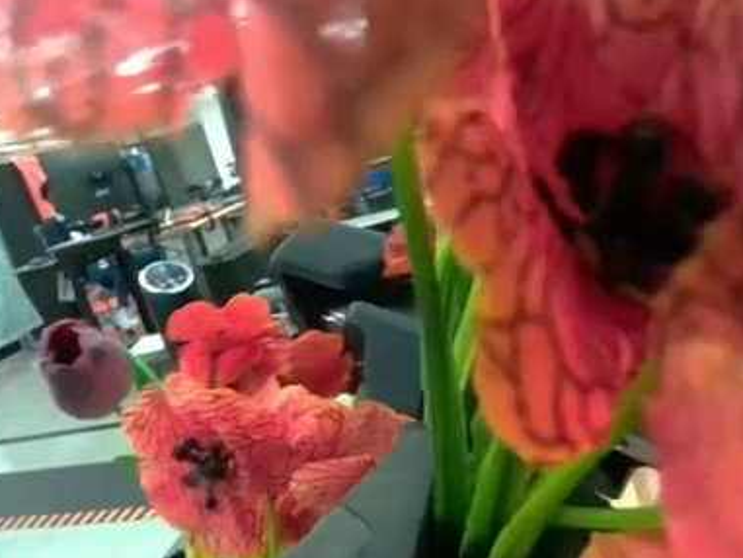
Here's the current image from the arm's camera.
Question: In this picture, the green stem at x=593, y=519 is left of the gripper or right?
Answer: right

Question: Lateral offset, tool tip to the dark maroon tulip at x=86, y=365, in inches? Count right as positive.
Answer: -5.1

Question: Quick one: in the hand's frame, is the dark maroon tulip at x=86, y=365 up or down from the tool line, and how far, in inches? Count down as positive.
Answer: 1.4

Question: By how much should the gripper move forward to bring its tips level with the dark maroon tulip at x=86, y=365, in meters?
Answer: 0.127

